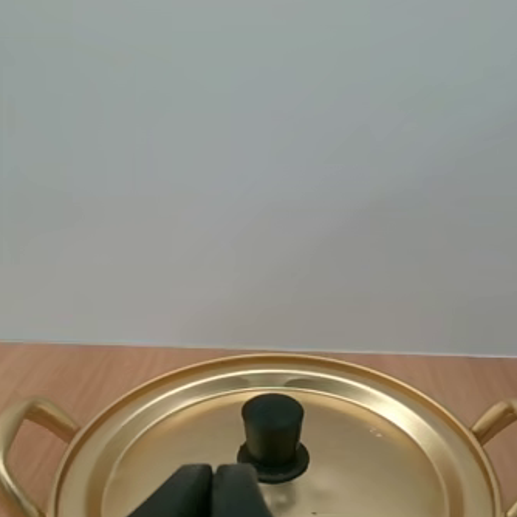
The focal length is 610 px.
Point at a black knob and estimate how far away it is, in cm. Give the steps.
Position in the image: (271, 429)
Opposite edges: (273, 393), (273, 483)
Span in the image = 483 - 393 = 90 px
Actual span: about 3.3 cm
Distance = focal length * actual span / span in the image = 610 * 3.3 / 90 = 22.4 cm
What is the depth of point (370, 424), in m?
0.264
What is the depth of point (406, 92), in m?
0.348
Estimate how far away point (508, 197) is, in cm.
38.0
